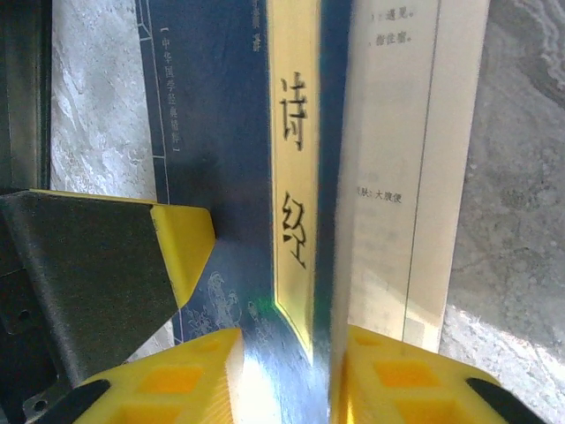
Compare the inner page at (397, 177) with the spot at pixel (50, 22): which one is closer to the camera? the inner page at (397, 177)
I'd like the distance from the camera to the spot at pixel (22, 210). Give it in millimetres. 85 mm
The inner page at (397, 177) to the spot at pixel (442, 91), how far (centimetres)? 2.6 cm
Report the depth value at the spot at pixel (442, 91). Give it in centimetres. 9.1 cm
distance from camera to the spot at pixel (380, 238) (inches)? 4.4 in
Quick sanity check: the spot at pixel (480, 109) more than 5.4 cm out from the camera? yes
